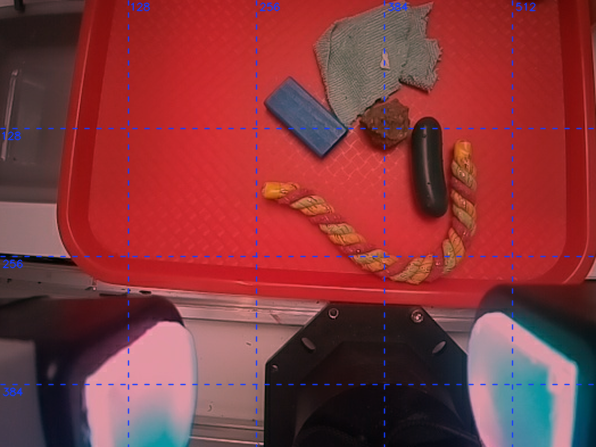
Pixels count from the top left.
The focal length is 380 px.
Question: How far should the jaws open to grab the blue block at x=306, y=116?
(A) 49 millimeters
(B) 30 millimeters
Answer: (B)

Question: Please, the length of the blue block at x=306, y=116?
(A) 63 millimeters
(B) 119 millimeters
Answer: (A)

